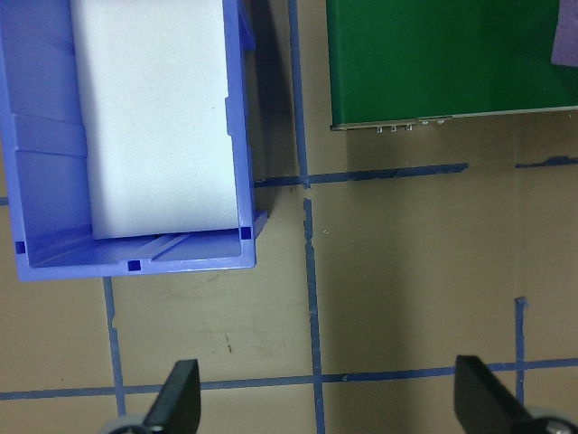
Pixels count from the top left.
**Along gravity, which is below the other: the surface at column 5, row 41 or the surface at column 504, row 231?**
the surface at column 504, row 231

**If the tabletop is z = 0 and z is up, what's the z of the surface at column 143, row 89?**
3.5 cm

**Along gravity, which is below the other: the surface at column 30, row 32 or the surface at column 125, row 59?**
the surface at column 125, row 59

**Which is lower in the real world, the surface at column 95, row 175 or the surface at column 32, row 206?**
the surface at column 95, row 175

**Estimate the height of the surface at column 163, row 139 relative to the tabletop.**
3.6 cm

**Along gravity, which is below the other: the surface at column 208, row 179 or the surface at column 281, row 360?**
the surface at column 281, row 360

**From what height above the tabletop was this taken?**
47.3 cm

